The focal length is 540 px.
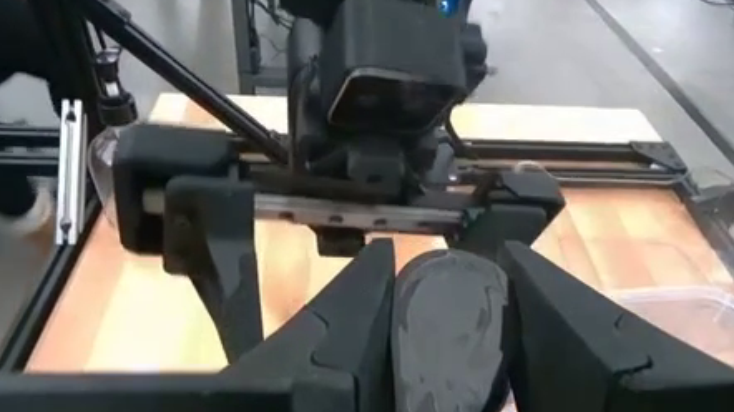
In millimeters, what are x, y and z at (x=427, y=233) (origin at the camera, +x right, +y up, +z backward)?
(28, -12, -250)

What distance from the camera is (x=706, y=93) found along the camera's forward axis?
96.23 inches

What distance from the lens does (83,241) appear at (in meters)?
0.58

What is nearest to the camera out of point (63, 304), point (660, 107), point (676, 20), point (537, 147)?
point (63, 304)

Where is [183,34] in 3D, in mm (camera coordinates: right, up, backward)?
(-814, 767, -2417)

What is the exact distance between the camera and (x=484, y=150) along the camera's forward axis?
70.3 cm

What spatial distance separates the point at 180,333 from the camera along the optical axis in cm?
50.8

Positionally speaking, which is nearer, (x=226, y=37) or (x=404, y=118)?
(x=404, y=118)

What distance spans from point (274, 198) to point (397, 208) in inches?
2.11

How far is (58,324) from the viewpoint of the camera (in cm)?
51.0

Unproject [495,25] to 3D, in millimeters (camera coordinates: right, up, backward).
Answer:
(694, 970, -2832)

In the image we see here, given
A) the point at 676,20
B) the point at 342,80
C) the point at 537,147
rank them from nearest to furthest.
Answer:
the point at 342,80, the point at 537,147, the point at 676,20

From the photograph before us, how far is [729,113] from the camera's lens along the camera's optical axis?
2334 millimetres

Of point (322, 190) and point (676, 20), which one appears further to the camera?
point (676, 20)

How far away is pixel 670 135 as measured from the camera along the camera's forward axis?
217.4 cm

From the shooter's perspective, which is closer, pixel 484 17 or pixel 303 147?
pixel 303 147

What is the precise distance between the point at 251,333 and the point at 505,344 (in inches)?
4.85

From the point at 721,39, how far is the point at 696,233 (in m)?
2.95

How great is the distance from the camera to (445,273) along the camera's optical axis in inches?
3.41

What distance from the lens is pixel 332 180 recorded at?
225 mm

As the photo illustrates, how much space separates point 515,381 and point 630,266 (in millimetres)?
571

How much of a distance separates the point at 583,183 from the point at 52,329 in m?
0.61
